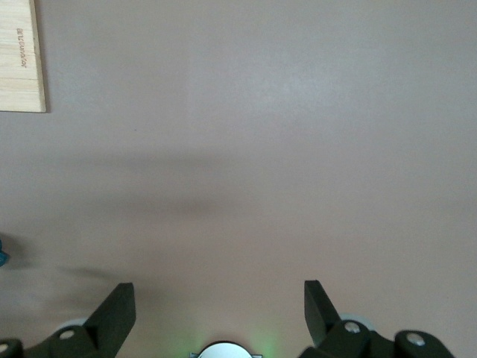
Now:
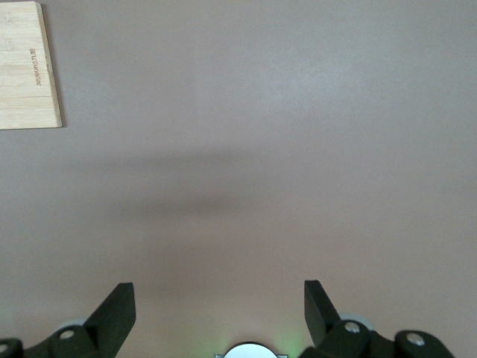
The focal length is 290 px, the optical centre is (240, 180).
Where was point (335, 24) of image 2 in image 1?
[328, 32]
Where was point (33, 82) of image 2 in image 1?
[18, 63]
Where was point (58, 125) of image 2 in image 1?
[42, 110]
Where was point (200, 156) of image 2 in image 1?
[187, 152]
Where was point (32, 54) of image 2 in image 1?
[19, 34]
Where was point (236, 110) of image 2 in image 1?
[227, 108]
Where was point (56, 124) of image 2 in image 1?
[40, 109]
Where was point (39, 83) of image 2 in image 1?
[24, 65]
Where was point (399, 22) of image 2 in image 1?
[388, 36]
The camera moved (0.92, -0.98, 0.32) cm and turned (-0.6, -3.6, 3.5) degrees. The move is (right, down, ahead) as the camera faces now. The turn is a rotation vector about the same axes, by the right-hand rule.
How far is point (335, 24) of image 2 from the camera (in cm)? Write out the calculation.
Match in image 1: (328, 32)
Lens distortion: small
With the camera's turn undone = (328, 32) rotated by (0.6, 3.6, -3.5) degrees = (339, 19)
Shift in y = 19 - 24 = -5 px, too small to triangulate
Estimated depth: about 54.3 cm
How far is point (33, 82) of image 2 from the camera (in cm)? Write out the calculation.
Match in image 1: (18, 63)
Lens distortion: small
With the camera's turn undone = (18, 63) rotated by (0.6, 3.6, -3.5) degrees = (38, 77)
Shift in x = 38 - 33 = 5 px, too small to triangulate
Estimated depth: about 58.5 cm
